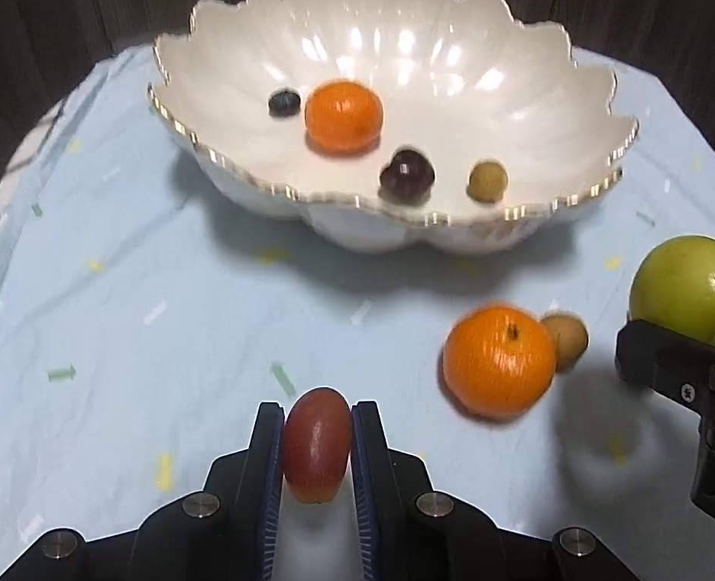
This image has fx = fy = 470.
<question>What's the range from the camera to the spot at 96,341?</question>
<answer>around 19.0 cm</answer>
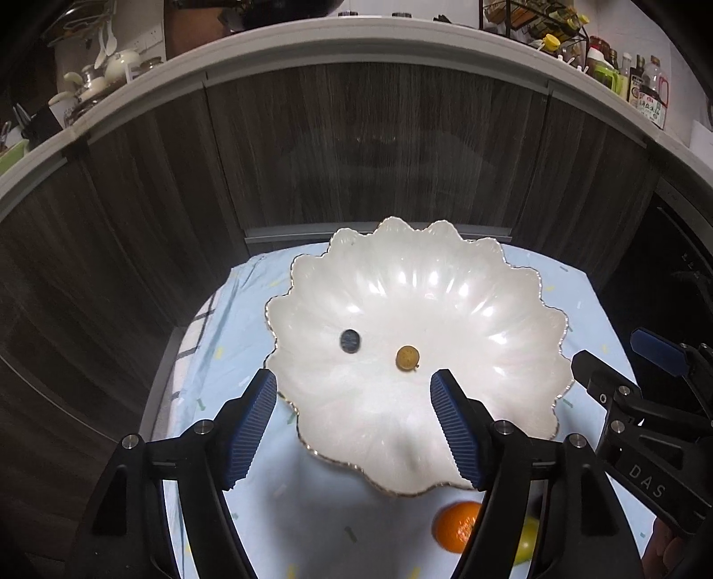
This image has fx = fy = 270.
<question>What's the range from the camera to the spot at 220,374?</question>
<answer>around 25.2 cm</answer>
